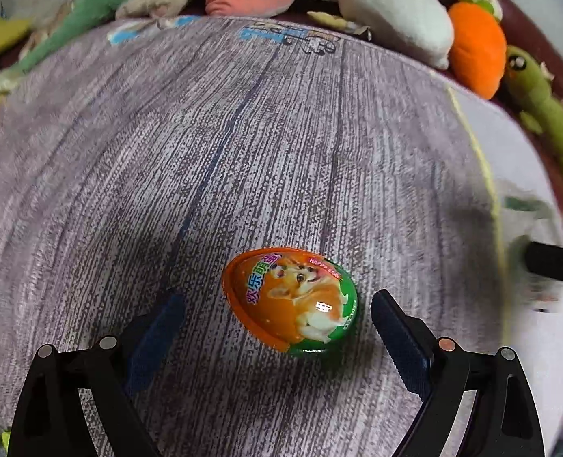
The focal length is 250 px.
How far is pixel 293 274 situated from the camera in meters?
0.10

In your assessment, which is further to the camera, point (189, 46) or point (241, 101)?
point (189, 46)

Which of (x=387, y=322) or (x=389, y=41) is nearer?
(x=387, y=322)

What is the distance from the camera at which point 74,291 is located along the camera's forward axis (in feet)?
0.33

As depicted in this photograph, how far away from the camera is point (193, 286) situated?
0.12 metres

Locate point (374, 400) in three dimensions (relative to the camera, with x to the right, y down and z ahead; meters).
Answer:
(0.049, 0.090, 0.101)

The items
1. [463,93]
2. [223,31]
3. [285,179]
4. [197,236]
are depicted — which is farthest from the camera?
[463,93]

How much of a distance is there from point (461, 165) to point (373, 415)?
218 millimetres

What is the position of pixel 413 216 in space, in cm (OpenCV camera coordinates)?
(8.9, -0.8, 15.2)

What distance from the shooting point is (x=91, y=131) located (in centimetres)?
15.2

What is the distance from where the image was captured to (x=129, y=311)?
10.5 centimetres

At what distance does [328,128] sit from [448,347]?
0.16 meters

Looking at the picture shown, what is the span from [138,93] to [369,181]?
210 mm

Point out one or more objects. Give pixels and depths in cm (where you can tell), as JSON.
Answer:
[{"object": "white duck", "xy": [397, 15]}, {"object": "orange carrot", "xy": [476, 52]}, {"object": "green lizard", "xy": [547, 112]}, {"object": "grey woven cloth", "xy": [243, 145], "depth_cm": 15.9}, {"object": "wrapper", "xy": [523, 206]}]

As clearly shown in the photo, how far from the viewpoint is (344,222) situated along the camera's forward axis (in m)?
0.14

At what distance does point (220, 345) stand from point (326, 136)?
0.497ft

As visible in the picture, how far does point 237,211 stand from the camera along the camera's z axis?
138 mm

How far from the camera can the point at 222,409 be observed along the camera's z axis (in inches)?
3.64
